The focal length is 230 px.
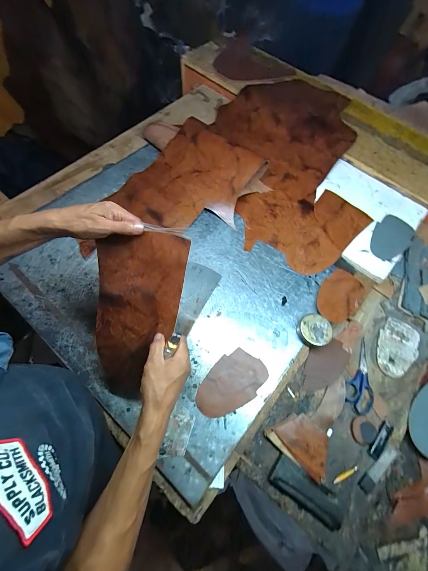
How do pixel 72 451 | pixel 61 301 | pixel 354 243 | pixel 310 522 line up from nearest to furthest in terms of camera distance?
pixel 72 451 → pixel 310 522 → pixel 61 301 → pixel 354 243

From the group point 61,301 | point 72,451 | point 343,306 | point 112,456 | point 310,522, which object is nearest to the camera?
point 72,451

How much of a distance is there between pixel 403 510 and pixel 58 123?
1.93 m

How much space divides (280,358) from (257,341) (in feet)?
0.21

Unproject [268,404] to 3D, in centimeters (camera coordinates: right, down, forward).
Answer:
(11.5, 25.3, 48.9)

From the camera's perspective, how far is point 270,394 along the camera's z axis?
0.49 m

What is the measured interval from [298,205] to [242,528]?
1.38 meters

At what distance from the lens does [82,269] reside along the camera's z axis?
1.922 ft

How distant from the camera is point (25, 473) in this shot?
0.645ft

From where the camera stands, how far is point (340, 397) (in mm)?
521

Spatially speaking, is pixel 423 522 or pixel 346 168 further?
pixel 346 168

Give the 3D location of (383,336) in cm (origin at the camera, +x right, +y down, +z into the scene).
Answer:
(43.5, 13.3, 59.9)

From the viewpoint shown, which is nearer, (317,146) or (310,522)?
(310,522)

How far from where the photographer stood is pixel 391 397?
0.54 m

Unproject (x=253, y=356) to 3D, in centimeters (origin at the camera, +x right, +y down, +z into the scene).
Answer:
(8.8, 16.2, 52.6)

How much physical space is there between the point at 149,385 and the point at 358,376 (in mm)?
493

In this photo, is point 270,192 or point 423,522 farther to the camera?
point 270,192

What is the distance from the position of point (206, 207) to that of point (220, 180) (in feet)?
0.29

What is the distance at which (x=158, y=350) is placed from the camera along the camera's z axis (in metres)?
0.36

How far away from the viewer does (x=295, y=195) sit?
2.367ft

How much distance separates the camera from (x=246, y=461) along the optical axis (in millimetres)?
463

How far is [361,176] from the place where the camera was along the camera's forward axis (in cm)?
75.9

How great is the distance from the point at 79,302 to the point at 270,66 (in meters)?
1.10
